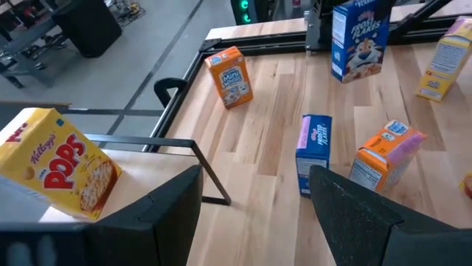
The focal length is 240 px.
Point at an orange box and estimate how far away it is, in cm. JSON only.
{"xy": [225, 63], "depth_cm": 49.0}
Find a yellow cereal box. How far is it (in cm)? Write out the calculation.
Pixel: (56, 166)
Endpoints: (38, 198), (73, 125)
Apparent size = sqrt((73 - 38)**2 + (198 - 125)**2) = 81 px
Real size ~ 7.9 cm
Distance = focal length * real size / apparent size = 240 * 7.9 / 81 = 23.4 cm
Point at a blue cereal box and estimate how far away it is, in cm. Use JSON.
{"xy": [312, 154], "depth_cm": 30.1}
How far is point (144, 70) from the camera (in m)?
2.631
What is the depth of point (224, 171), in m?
0.468
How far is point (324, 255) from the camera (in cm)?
33.6
